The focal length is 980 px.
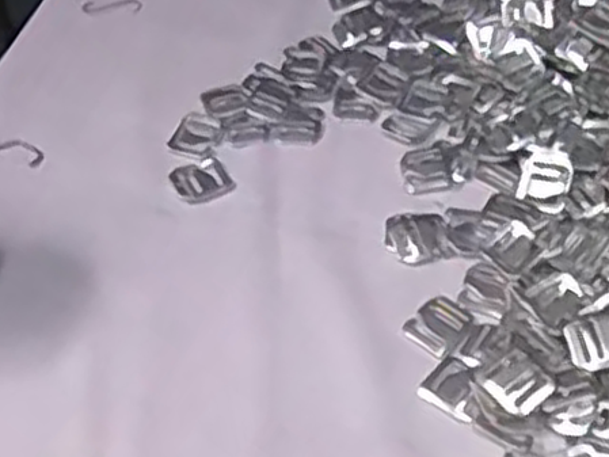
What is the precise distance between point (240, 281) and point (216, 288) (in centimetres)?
1.4

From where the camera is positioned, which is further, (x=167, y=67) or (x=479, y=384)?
(x=167, y=67)

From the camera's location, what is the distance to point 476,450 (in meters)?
0.486

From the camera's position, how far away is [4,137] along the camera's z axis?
67.0cm

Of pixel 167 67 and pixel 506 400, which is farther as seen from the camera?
pixel 167 67

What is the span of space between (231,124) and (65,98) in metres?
0.124

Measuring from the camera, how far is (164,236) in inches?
23.34

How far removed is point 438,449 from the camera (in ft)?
1.603

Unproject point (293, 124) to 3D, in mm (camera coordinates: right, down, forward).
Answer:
(-7, -70, 654)

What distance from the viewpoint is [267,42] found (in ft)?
2.309

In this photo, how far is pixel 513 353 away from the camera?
0.506 metres

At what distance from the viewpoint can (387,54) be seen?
0.690 meters

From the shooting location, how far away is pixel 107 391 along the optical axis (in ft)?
1.725

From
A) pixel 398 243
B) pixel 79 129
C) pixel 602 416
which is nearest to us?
pixel 602 416

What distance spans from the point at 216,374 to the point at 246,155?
16.9cm

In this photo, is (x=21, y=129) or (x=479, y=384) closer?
(x=479, y=384)

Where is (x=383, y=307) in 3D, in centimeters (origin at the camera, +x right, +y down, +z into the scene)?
(4.4, 4.4, 54.8)

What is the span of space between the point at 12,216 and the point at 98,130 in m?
0.086

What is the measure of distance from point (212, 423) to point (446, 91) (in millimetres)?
284

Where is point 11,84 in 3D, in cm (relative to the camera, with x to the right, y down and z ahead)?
(-20.8, -10.2, 70.7)

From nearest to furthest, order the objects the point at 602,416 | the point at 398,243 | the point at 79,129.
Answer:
the point at 602,416, the point at 398,243, the point at 79,129

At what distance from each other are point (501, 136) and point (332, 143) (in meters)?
0.111

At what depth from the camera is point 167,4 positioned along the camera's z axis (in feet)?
2.456
